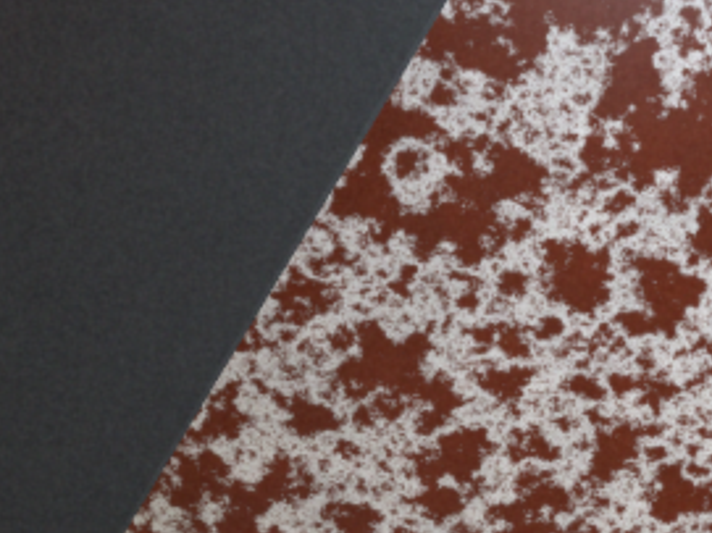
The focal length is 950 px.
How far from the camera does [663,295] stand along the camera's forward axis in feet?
3.788

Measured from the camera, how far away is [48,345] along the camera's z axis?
13.50 inches

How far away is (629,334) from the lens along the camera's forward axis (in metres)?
1.183

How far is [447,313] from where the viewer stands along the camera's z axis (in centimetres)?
119.8
